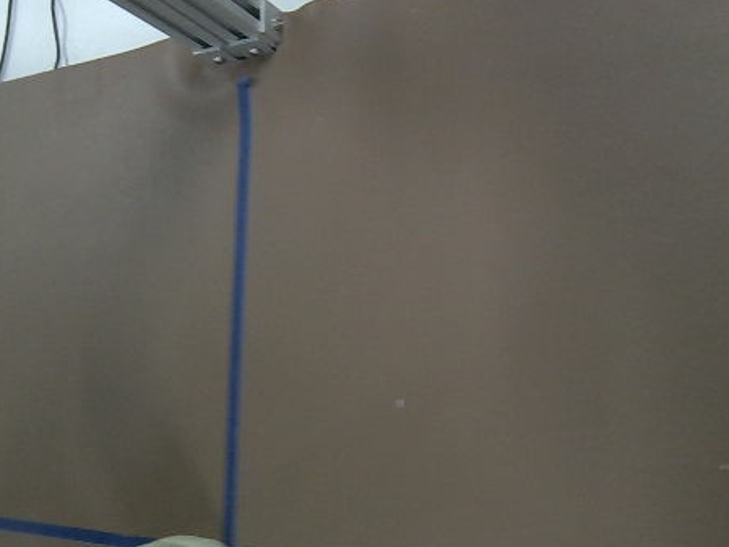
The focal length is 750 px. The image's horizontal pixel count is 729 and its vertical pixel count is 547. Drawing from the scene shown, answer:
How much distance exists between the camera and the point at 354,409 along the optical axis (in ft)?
1.56

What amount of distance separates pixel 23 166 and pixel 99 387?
0.20m

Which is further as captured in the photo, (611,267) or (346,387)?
(346,387)

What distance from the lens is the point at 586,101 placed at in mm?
441

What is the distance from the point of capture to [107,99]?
0.60 m

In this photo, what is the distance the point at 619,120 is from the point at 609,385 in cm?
15.2

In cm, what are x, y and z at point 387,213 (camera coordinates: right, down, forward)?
(1.5, -3.9, 48.4)

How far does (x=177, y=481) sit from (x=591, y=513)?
28.1 centimetres

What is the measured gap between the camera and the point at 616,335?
1.365ft

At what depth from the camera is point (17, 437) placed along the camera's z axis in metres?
0.59

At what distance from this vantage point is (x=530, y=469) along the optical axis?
16.75 inches

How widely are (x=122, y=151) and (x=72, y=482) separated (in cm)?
25.4

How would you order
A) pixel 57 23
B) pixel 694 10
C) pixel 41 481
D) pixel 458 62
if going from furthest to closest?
pixel 57 23, pixel 41 481, pixel 458 62, pixel 694 10

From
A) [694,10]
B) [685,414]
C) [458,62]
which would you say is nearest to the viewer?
[685,414]

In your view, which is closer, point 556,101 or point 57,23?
point 556,101

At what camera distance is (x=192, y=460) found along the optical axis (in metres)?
0.52

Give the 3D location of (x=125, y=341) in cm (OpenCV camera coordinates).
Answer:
(-17.7, 5.1, 55.9)

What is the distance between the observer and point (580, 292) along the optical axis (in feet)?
1.40

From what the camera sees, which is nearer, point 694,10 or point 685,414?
point 685,414

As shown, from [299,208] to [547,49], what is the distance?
7.46 inches

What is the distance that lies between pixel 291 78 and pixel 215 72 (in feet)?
0.22

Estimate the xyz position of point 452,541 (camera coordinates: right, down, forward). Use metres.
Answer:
(0.052, 0.158, 0.438)

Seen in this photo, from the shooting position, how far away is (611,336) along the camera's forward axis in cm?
41.7
